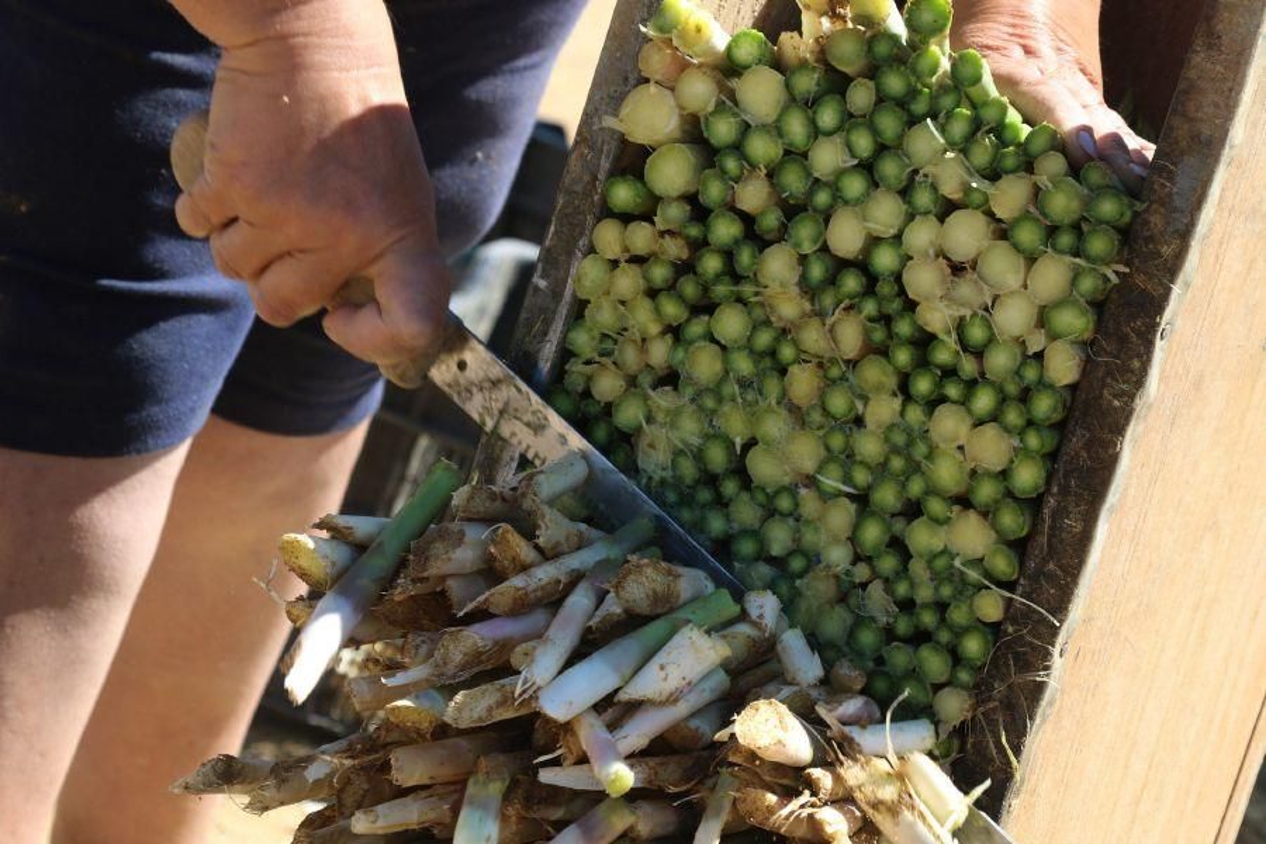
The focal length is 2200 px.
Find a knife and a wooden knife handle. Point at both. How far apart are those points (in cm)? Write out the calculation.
Knife: at (497, 395), depth ≈ 91.5 cm
Wooden knife handle: at (345, 294), depth ≈ 91.3 cm
Gap in the image plane ≈ 7.6 cm
Depth gap = 91.5 − 91.3 = 0.2 cm
Distance = √(gap in the image plane² + depth gap²) = √(7.6² + 0.2²) = 7.6 cm
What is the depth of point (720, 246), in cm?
88.1
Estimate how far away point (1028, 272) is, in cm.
82.4
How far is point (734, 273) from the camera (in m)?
0.889
